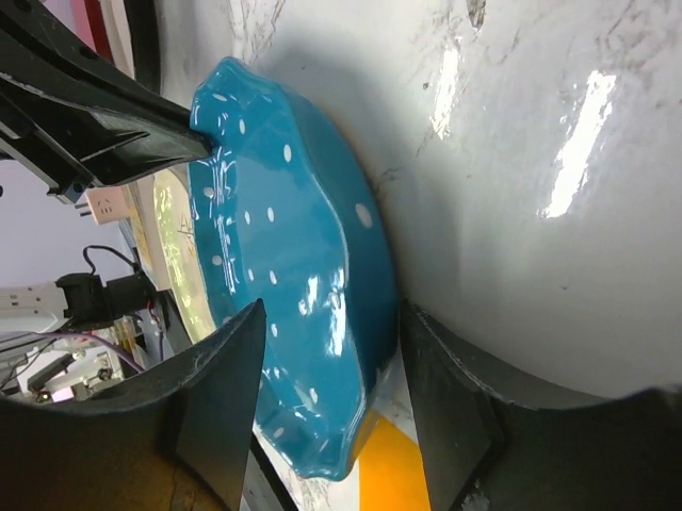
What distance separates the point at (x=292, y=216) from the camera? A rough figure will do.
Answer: That's 191 mm.
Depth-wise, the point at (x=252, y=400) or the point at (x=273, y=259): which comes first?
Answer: The point at (x=252, y=400), it seems.
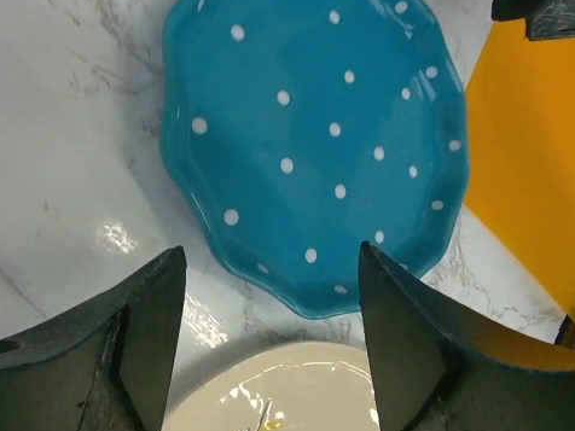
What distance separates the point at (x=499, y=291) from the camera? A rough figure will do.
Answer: That's 345 mm.
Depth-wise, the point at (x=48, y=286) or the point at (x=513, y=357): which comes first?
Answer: The point at (x=513, y=357), it seems.
